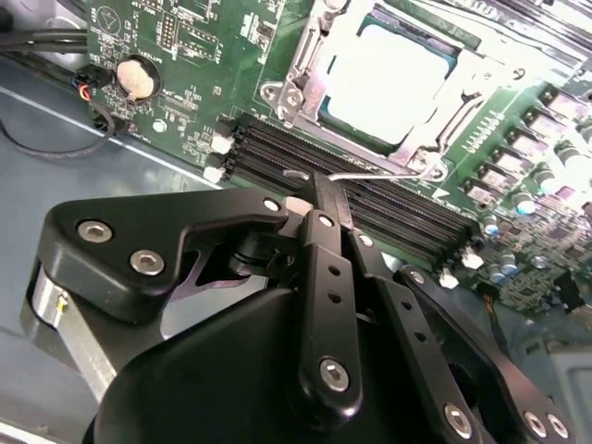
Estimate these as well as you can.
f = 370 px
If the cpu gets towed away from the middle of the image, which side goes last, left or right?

left

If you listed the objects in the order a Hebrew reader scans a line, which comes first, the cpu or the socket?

the cpu

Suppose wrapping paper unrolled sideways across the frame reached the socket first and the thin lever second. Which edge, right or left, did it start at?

left

